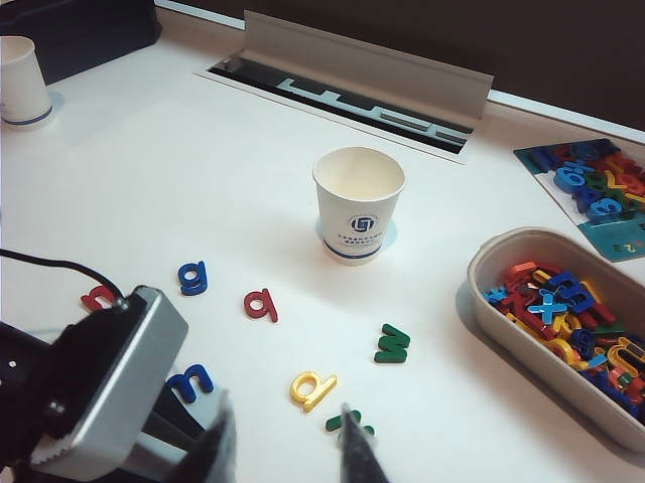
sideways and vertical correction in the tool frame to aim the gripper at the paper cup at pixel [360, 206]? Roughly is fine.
The sideways and vertical offset from the gripper's axis to the paper cup at pixel [360, 206] is 3 cm to the right and 8 cm down.
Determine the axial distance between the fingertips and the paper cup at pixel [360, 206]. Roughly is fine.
Along where the gripper points, the separation between its tips and the paper cup at pixel [360, 206] is 25 cm.
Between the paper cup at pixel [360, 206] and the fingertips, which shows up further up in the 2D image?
The paper cup at pixel [360, 206] is further up in the 2D image.
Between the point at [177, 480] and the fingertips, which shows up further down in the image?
The point at [177, 480] is further down in the image.
